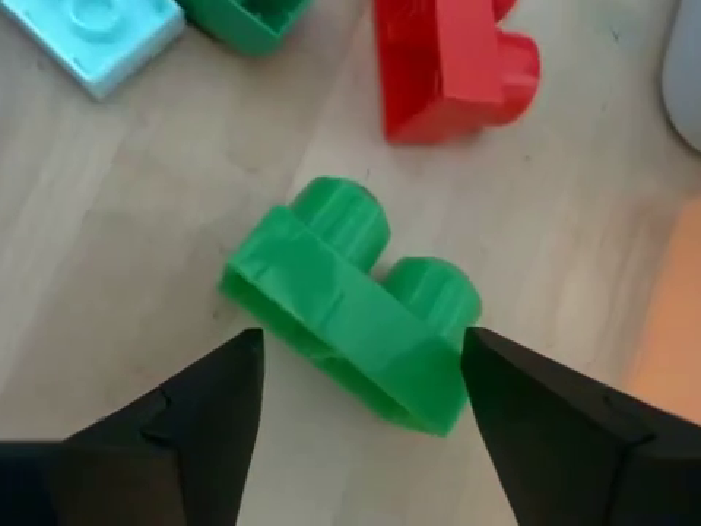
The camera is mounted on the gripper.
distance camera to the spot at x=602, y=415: 6.6 cm
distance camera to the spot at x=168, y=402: 6.7 cm
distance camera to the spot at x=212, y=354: 8.7 cm
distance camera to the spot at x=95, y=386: 11.5 cm
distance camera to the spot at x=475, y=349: 10.0 cm
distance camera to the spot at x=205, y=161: 13.0 cm
